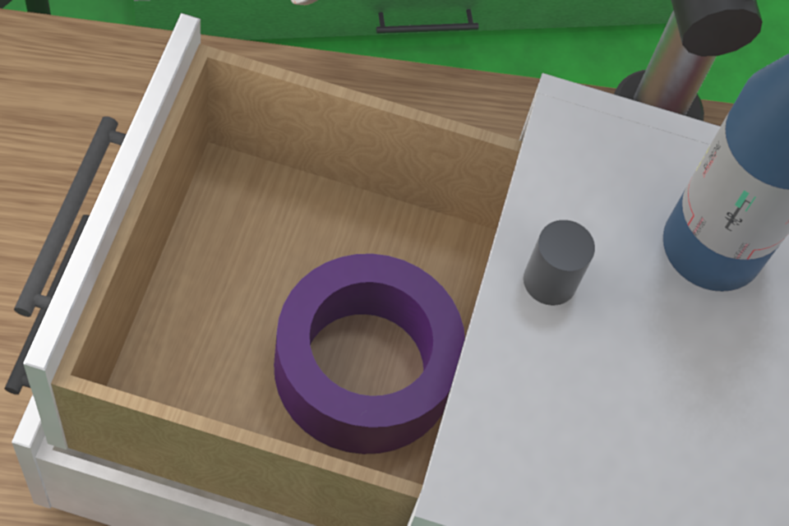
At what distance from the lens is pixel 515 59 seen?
225.4 cm

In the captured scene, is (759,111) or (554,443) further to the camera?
(554,443)

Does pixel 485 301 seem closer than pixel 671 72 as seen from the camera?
Yes

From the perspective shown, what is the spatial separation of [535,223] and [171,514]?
12.42 inches

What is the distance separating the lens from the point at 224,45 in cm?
122.1

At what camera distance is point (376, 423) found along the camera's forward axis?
2.804 feet

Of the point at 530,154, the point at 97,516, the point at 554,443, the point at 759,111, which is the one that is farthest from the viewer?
the point at 97,516

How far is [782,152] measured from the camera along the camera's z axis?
0.690 m

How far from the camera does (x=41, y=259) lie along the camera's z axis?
859 mm

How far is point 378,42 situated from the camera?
2240mm

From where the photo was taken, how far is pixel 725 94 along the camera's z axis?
2.267 m

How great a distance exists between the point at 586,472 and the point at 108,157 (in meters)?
0.557

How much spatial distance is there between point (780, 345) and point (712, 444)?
0.075 m

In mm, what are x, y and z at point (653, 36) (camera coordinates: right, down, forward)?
(414, -362, 2304)

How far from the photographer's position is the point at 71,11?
220.4cm

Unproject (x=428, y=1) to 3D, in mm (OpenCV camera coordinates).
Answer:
(51, -393, 2165)

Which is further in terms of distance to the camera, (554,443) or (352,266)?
(352,266)

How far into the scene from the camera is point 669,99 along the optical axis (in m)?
1.149

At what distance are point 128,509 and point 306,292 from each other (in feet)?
0.664

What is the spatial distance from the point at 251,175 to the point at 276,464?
24.9 centimetres

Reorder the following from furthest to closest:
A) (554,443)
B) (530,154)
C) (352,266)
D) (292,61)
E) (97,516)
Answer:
(292,61) → (97,516) → (352,266) → (530,154) → (554,443)

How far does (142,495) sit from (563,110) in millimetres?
360

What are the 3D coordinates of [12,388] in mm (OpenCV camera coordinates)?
(-257, 84, 971)
